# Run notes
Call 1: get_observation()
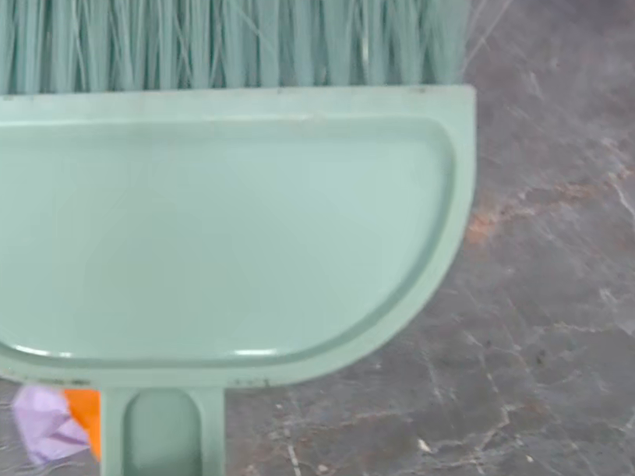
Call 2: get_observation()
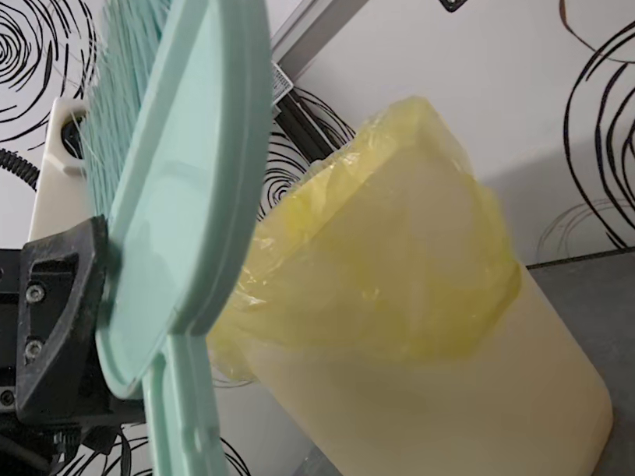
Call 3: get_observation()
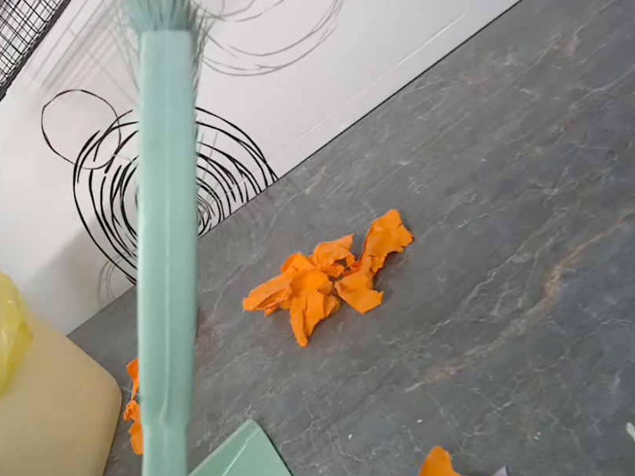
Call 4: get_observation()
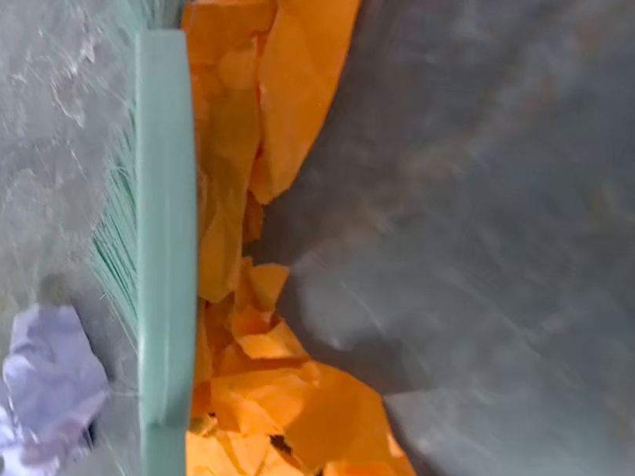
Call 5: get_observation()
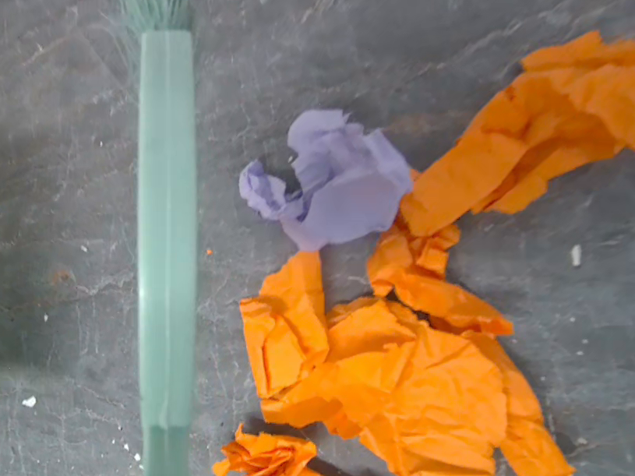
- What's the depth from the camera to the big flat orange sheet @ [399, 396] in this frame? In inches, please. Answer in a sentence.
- It's roughly 10.9 inches from the lens.
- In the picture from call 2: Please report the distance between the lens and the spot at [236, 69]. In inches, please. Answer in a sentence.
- It's 3.2 inches away.
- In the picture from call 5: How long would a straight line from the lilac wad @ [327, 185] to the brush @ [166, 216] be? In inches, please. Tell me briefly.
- About 8.7 inches apart.
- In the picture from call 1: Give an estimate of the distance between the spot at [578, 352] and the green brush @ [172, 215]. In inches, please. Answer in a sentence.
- That's roughly 8.0 inches.
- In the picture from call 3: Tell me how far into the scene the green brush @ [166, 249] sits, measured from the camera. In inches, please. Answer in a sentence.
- Its depth is about 3.2 inches.
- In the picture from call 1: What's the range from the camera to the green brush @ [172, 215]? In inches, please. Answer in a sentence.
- I'd say 3.8 inches.
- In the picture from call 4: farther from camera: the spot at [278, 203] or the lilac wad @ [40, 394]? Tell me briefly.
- The lilac wad @ [40, 394], by depth.
